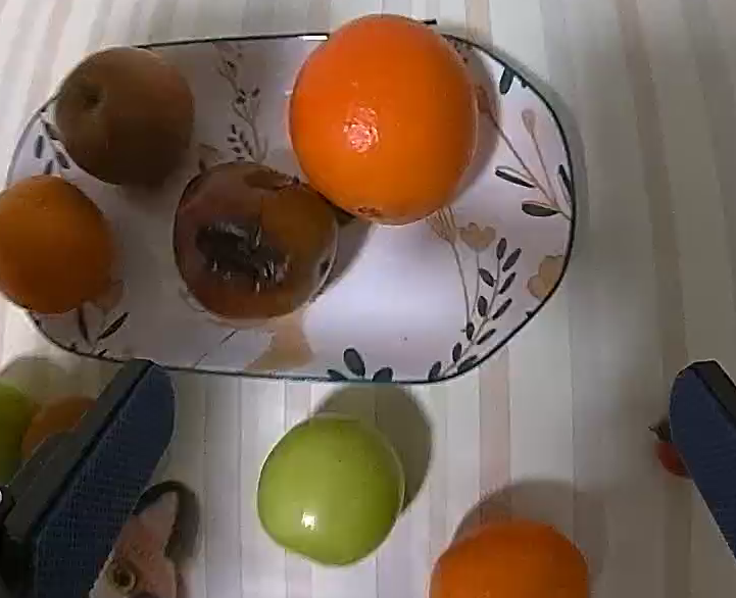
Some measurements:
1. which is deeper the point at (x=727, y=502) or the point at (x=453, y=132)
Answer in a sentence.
The more distant is the point at (x=453, y=132).
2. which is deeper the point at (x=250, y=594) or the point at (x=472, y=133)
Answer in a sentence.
The more distant is the point at (x=250, y=594).
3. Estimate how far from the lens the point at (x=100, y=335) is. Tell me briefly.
Approximately 27.6 cm.
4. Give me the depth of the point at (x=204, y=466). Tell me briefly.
Somewhere near 28.0 cm.
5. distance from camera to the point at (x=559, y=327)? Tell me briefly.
26.9 cm from the camera.
